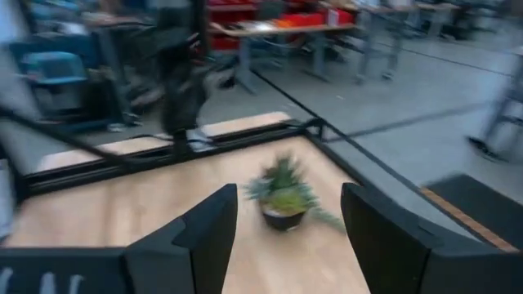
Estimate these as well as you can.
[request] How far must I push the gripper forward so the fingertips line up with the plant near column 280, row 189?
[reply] 34.2 centimeters
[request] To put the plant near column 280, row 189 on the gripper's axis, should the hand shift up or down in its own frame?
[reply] down
